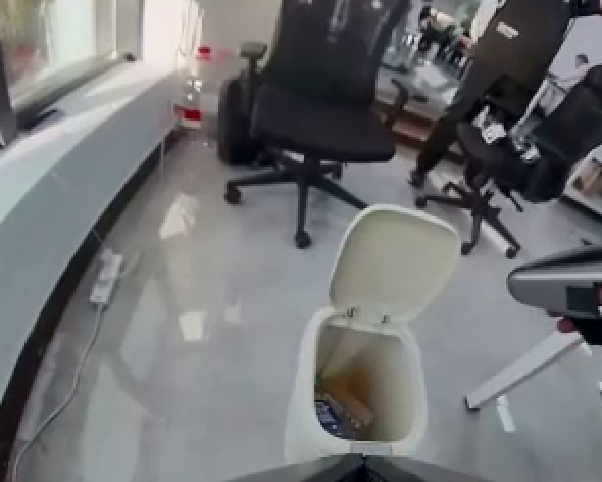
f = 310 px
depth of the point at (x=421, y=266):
0.461 meters
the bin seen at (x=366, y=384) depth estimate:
0.642 meters
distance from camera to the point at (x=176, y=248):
1.093 meters
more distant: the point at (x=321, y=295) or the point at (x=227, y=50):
the point at (x=227, y=50)
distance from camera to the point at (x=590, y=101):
1.056 meters
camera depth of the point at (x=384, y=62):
3.337 meters
